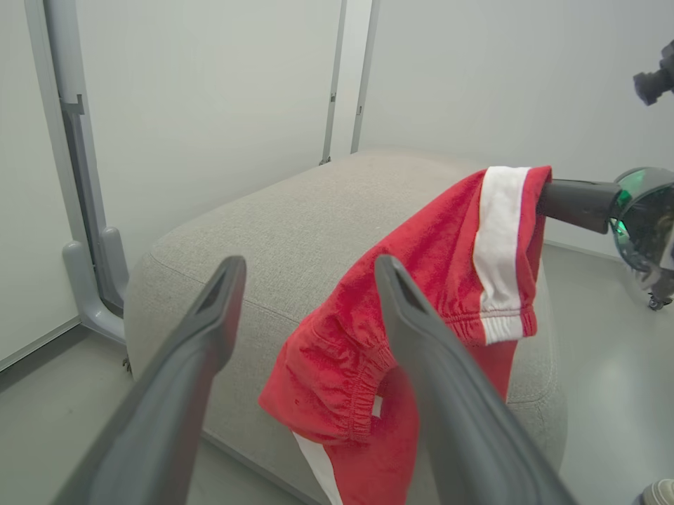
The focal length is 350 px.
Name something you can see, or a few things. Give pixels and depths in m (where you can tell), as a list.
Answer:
- hanging garment (434, 280): 0.215 m
- shoe (672, 492)

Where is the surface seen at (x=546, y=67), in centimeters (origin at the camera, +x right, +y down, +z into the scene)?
(65.6, -57.8, 105.8)

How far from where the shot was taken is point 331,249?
449 mm

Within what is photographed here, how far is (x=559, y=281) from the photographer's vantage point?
118.8 cm

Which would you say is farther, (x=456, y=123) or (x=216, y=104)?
(x=456, y=123)

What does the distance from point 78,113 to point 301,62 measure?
76.5 centimetres

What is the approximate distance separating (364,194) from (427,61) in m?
0.85

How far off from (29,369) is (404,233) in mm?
809

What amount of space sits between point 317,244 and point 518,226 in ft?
0.97

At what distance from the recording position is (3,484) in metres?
0.46

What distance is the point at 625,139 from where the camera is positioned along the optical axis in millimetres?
1045

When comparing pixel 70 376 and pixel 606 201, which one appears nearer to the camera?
pixel 606 201

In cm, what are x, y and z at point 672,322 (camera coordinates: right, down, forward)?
(104.0, 21.7, 106.5)

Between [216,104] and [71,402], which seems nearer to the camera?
[71,402]

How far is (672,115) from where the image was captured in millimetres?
964

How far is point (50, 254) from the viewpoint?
590 mm

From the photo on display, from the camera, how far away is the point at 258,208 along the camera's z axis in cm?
55.5

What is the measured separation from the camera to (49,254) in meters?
0.59
